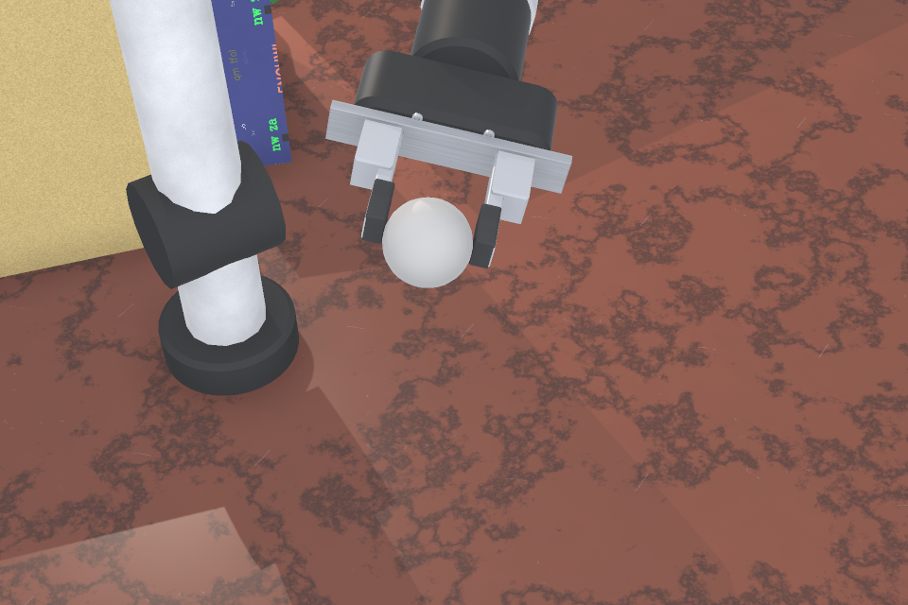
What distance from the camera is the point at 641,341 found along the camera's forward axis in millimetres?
1110

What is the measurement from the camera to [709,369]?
1.090 m

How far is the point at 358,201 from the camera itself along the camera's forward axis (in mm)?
1224

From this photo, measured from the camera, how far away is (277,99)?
3.968ft

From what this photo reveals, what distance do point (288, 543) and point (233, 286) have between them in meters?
0.182

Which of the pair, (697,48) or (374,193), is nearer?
(374,193)

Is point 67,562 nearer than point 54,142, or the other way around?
point 67,562

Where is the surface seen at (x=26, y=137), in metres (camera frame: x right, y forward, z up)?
(-0.314, 1.086, 0.121)

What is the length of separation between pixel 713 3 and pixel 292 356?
0.578m

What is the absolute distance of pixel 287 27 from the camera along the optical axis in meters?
1.393

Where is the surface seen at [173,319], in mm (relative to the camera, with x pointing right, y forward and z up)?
(-207, 1089, -12)

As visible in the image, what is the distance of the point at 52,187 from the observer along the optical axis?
112.5 centimetres

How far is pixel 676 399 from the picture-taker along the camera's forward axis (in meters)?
1.071

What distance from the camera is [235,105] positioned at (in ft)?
3.955

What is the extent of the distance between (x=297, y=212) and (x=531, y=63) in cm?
27.8

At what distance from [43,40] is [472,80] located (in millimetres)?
453

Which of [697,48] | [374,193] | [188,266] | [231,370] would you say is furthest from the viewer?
[697,48]

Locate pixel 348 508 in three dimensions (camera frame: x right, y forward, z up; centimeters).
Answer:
(-7.2, 101.1, -14.1)

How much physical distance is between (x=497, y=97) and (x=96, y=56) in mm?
460

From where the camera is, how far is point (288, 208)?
122.0 cm

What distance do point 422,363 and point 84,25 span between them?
0.341 metres

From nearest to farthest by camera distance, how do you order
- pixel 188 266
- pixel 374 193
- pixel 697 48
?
pixel 374 193, pixel 188 266, pixel 697 48
